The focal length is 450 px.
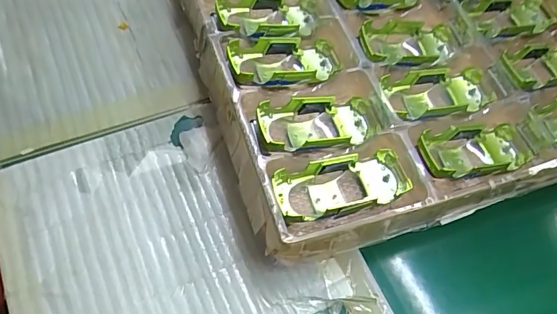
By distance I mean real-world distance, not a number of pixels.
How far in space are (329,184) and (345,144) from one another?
0.04 meters

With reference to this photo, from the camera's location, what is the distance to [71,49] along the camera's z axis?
0.58m

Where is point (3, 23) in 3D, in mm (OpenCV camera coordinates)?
(-359, -174, 580)

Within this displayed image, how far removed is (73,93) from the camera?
0.55 m

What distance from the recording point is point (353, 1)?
53.9 cm

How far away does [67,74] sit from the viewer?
560mm

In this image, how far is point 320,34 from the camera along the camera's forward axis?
54.4cm

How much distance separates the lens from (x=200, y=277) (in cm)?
45.2

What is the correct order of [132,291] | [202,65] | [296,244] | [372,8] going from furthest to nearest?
[372,8], [202,65], [132,291], [296,244]

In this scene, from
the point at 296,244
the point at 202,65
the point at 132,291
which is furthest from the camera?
the point at 202,65

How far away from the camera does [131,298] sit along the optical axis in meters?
0.44

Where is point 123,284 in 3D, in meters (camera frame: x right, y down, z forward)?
(-0.154, 0.127, 0.442)

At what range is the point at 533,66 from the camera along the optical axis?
567mm

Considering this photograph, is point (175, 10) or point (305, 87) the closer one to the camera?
point (305, 87)

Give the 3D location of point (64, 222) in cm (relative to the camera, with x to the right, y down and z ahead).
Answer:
(-22.4, 6.9, 46.6)

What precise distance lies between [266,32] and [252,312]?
0.993 feet

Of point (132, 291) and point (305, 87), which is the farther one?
point (305, 87)

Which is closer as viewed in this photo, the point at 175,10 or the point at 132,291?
the point at 132,291

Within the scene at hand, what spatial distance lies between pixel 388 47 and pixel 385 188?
19.6cm

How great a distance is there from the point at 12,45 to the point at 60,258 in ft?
0.96

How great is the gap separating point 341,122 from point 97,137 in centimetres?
28.2

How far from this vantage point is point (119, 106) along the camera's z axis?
1.795 ft

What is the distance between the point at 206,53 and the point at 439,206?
0.29 m
